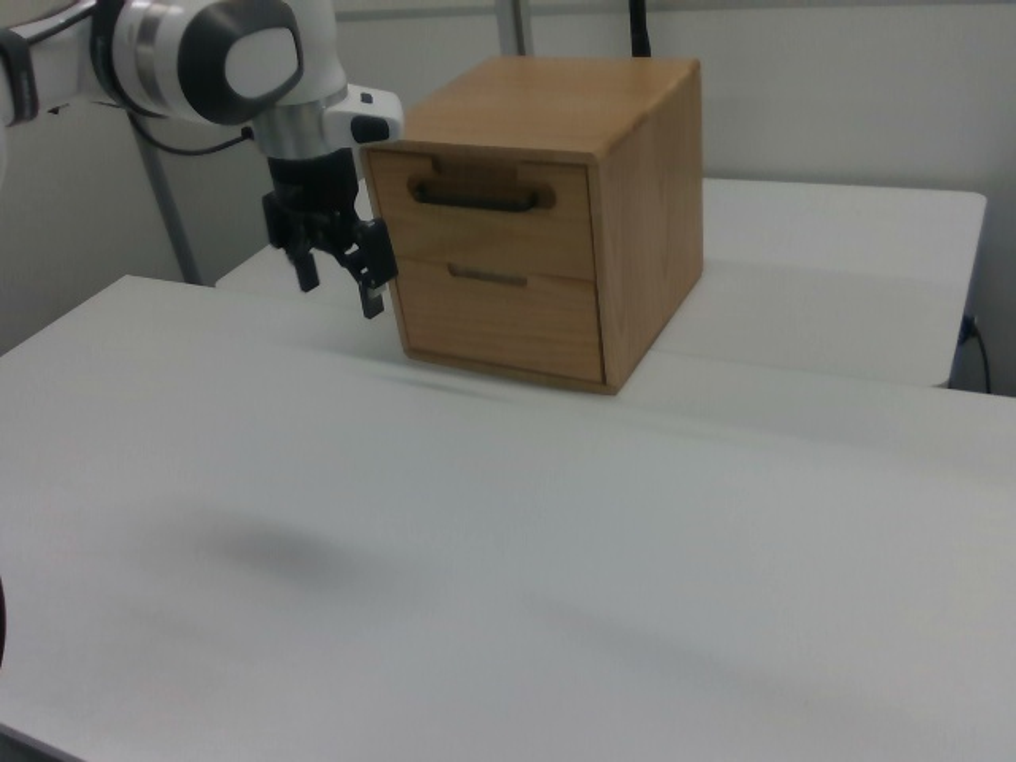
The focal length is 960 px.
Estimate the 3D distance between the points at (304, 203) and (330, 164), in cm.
4.4
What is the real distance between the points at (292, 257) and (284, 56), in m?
0.254
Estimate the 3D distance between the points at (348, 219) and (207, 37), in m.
0.226
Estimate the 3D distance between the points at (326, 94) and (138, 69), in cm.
15.4
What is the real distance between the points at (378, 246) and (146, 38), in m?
0.260
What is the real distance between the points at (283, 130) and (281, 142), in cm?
1.1
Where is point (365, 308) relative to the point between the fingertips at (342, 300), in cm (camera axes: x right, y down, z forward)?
3.0, 1.1, -4.0
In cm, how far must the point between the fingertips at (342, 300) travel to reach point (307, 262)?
5.3
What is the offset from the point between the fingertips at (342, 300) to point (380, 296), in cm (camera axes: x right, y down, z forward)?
4.4, -0.1, -4.2
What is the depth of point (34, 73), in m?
0.701
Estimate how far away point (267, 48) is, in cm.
72.1
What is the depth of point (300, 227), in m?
0.903
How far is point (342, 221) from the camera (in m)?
0.874
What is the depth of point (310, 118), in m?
0.805
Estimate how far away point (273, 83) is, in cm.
73.5
